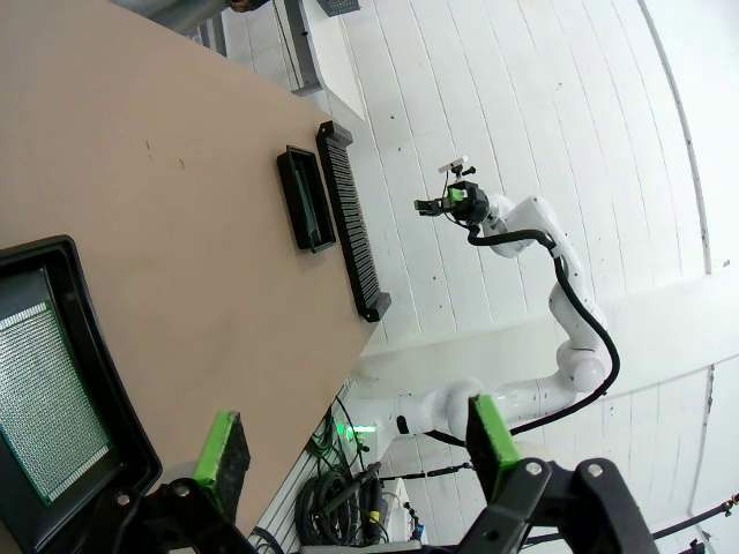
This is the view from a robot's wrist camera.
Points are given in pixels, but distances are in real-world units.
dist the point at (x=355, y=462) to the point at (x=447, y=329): 119 centimetres.
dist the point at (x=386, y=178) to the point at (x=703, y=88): 197 centimetres.
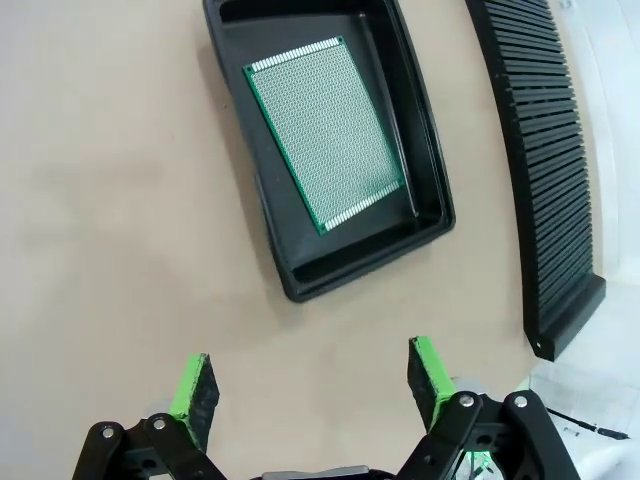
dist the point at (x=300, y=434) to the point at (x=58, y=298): 19 centimetres.
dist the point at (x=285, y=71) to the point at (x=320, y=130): 5 centimetres.
